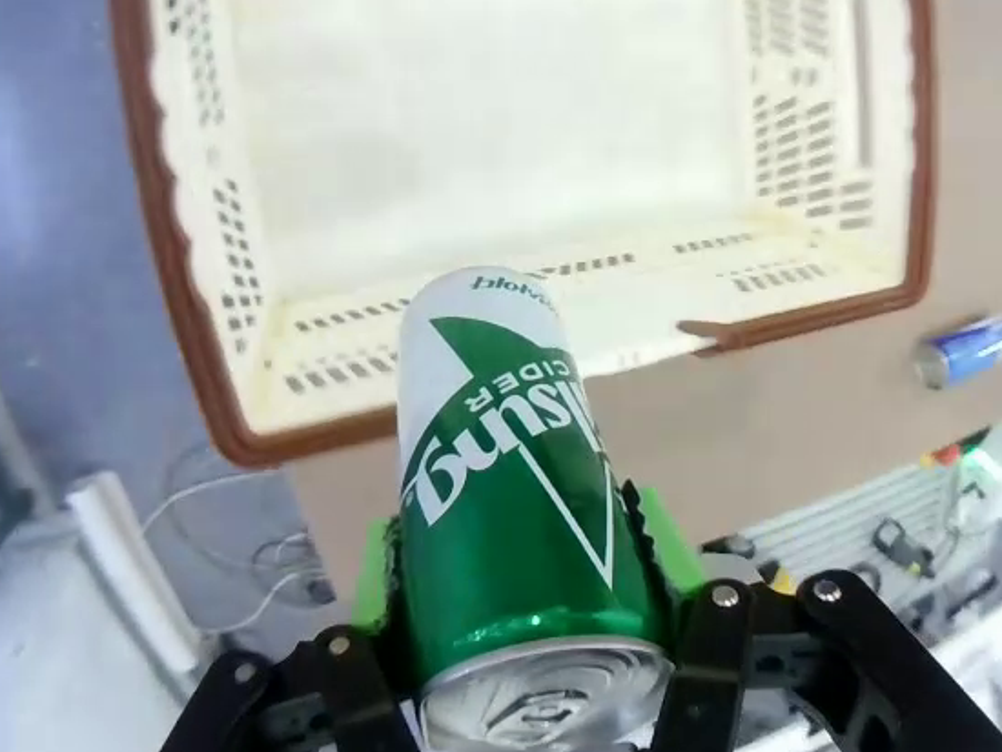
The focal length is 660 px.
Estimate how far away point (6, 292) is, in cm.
114.2
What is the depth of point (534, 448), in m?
0.137
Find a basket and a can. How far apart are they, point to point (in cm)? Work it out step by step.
Basket: at (656, 110), depth ~ 46.6 cm
Can: at (534, 616), depth ~ 10.5 cm
Offset across the image ~ 24.2 cm
Depth offset = 46.6 - 10.5 = 36.1 cm
Distance = sqrt(offset across the image**2 + depth offset**2) = sqrt(24.2**2 + 36.1**2) = 43.5 cm
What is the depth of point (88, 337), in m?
1.244
